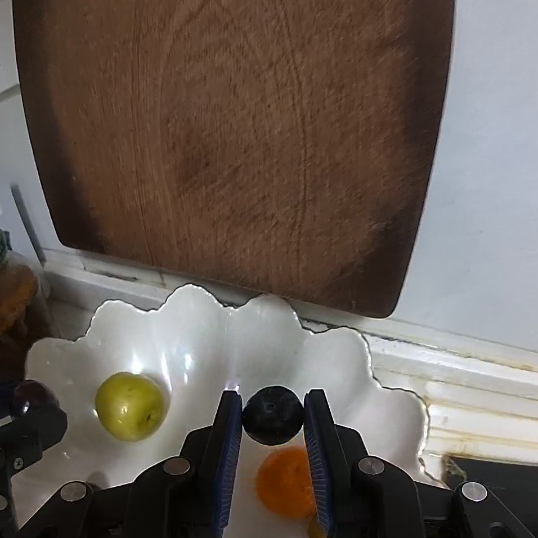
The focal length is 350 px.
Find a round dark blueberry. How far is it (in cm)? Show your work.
Location: (273, 415)
Edges: (249, 436), (296, 396)
Size in pixels = sqrt((296 - 249)^2 + (436 - 396)^2) = 62 px
True size ≈ 2.2 cm
Distance = focal length * true size / size in pixels = 350 * 2.2 / 62 = 12.4 cm
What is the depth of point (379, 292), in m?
0.178
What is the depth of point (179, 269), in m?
0.222
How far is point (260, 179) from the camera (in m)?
0.162
